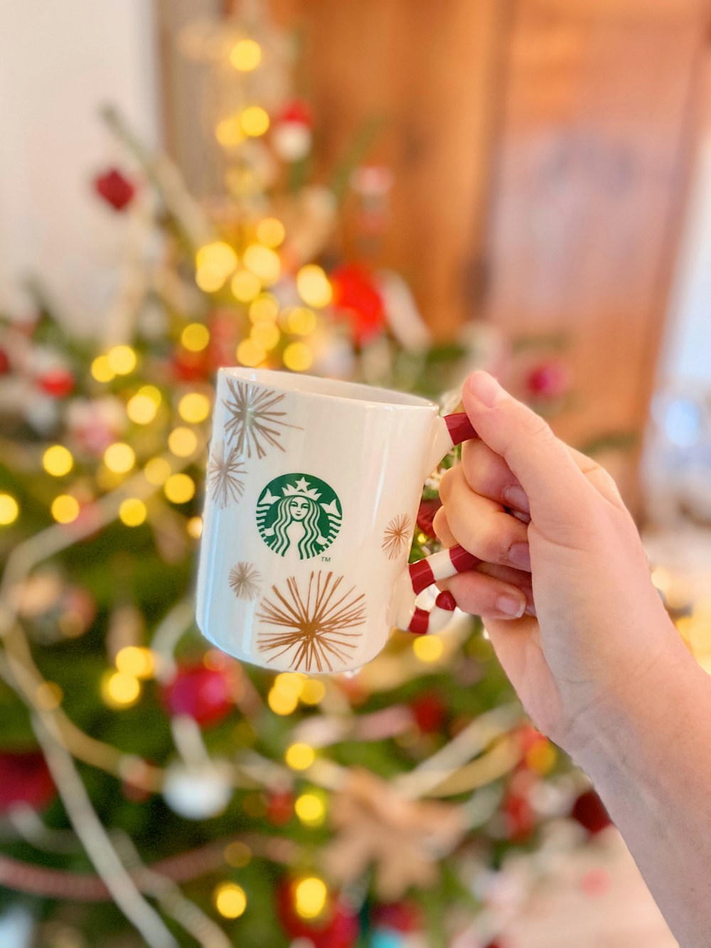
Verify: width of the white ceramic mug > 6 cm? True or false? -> True
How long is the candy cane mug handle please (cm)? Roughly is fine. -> Somewhere around 8 cm.
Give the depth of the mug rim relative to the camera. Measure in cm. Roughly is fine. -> It's about 33 cm away.
